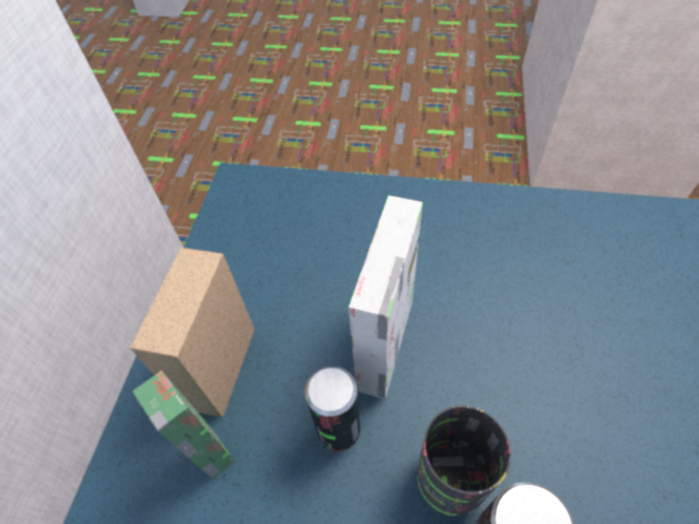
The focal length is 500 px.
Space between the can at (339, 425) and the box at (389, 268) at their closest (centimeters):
2.7
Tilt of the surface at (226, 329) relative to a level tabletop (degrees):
90
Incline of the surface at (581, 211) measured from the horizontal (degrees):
0
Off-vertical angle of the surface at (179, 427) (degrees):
0
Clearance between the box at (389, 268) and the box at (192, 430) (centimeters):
16.9
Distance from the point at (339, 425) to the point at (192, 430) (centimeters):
14.5
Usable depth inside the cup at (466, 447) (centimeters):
11.8
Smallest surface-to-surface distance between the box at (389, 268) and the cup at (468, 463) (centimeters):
7.8
